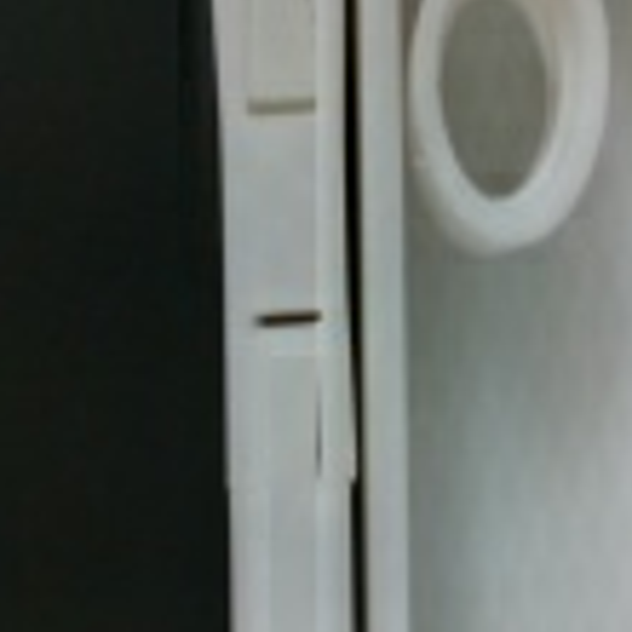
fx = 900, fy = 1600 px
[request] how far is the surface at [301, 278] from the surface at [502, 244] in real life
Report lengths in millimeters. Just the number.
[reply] 35
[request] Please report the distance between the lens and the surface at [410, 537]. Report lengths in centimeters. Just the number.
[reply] 17.8
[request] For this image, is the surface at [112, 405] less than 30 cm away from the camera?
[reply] Yes.
